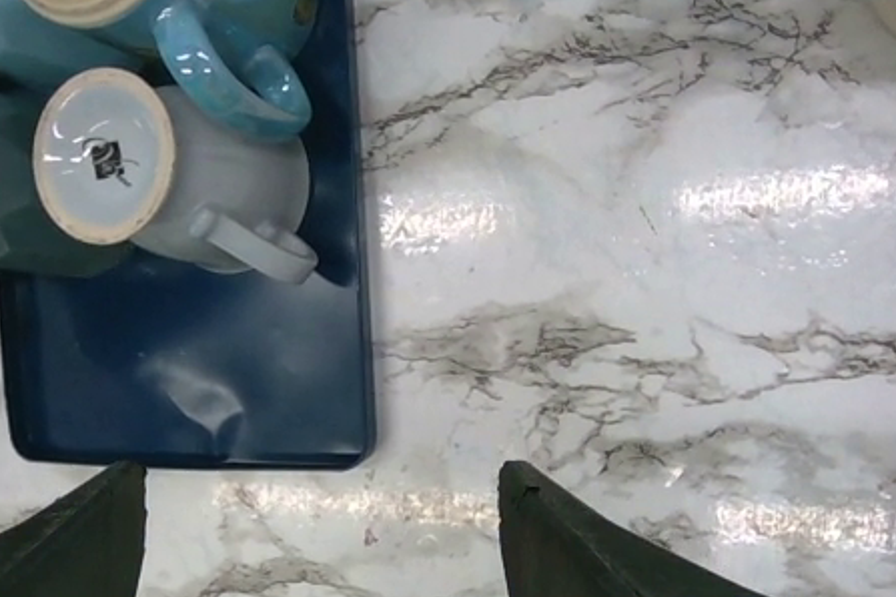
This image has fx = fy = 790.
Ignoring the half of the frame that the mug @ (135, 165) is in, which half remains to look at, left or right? Right
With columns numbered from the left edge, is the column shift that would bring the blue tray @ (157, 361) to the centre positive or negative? Positive
